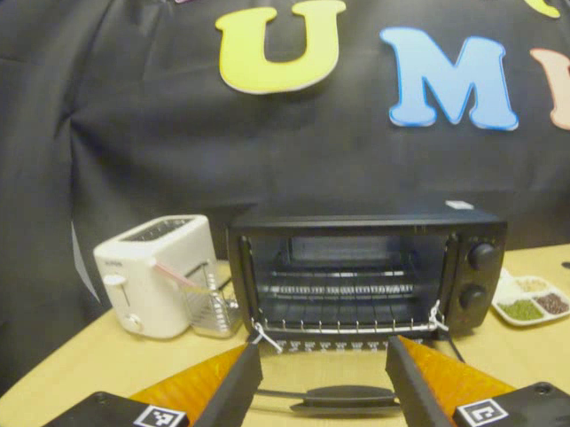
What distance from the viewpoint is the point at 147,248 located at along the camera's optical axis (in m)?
0.386

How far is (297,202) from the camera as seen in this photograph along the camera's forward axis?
51.5 centimetres

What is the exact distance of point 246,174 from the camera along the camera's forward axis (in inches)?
26.46

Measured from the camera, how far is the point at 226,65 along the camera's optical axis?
61.7 cm

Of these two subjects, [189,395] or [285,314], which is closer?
[189,395]

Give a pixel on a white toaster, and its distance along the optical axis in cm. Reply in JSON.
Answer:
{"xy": [157, 275], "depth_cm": 38.3}

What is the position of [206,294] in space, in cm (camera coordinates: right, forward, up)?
(-12.1, 40.5, -13.9)

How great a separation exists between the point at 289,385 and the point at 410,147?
594 mm

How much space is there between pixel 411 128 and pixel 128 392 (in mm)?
789

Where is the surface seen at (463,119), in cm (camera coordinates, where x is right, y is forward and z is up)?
(42.4, 55.4, 26.7)

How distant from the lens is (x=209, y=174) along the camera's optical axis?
0.685 m

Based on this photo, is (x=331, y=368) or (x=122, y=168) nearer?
(x=331, y=368)

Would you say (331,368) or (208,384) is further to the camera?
(331,368)

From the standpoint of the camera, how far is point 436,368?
0.094 m

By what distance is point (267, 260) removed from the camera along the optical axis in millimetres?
442

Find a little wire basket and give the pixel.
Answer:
[212,304]

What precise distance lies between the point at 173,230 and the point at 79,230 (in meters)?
0.572

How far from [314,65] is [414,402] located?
704 millimetres

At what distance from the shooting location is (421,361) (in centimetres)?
10.5
